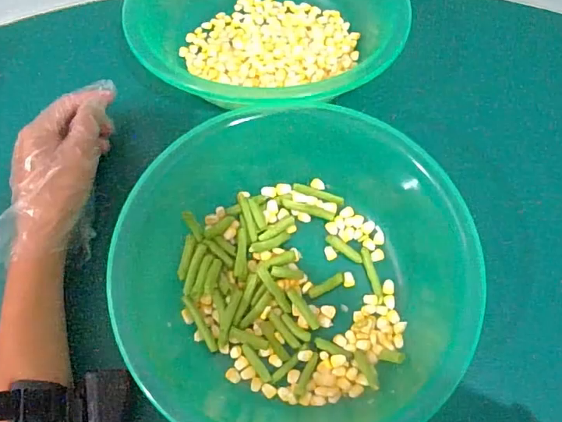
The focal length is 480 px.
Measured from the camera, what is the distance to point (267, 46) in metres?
0.430

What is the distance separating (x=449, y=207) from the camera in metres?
0.309

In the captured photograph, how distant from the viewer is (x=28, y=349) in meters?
0.283

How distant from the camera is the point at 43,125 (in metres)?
0.333

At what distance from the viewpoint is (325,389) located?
320mm

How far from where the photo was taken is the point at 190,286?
0.340 m

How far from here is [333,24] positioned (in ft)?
1.472

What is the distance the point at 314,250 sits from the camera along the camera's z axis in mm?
363
